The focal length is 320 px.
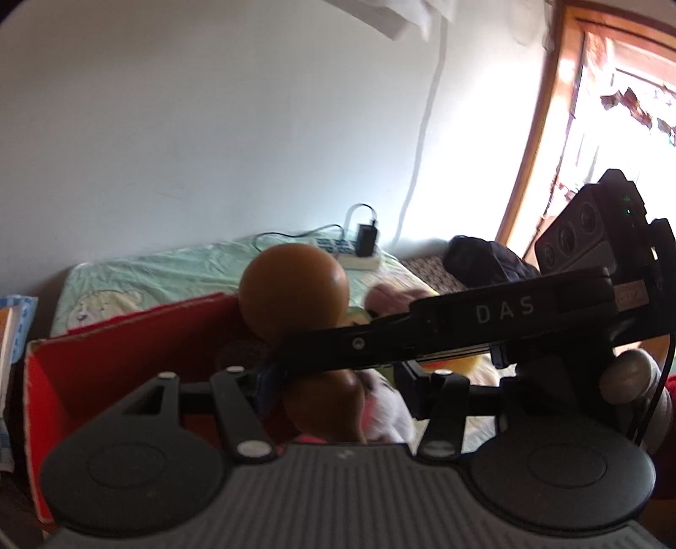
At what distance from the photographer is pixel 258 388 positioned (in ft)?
0.33

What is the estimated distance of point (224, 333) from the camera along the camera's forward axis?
0.34 m

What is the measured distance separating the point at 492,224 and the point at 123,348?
4.891 ft

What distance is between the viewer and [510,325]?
0.09 metres

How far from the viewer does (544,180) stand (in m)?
1.37

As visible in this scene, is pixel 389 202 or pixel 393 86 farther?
pixel 389 202

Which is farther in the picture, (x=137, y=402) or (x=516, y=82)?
(x=516, y=82)

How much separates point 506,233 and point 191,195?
1.40 metres

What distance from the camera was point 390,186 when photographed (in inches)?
35.75

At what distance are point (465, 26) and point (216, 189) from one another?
914 millimetres

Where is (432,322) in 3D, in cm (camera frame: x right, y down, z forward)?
(2.7, 1.4, 9.8)

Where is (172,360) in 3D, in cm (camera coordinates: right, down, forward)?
(-20.1, 9.1, 31.0)

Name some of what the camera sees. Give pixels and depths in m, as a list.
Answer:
- black bag [486, 262]: 0.966 m

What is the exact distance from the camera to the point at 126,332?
0.833ft

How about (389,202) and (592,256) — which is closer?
(592,256)

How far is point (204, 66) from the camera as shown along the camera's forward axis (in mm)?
461

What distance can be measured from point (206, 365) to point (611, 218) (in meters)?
0.41

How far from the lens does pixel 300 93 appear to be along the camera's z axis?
0.61 m
